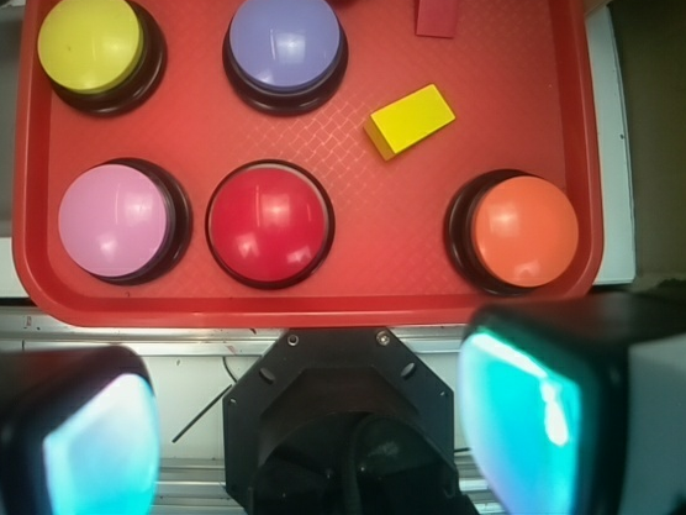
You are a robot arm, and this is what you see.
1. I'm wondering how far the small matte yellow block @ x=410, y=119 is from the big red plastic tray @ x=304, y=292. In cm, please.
13.7 cm
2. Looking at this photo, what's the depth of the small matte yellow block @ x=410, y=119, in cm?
27.1 cm
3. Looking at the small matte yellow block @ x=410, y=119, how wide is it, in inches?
1.2 in
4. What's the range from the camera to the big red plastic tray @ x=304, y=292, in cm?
28.2 cm
